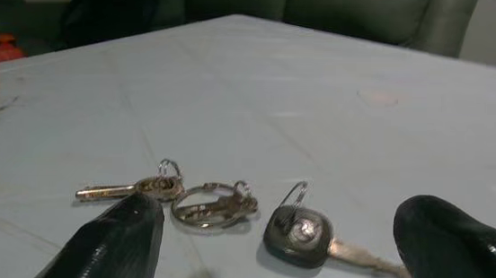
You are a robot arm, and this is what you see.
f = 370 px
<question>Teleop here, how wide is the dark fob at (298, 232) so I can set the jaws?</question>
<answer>3.2 centimeters or so.</answer>
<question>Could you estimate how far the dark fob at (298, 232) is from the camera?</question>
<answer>Approximately 18.3 centimeters.</answer>
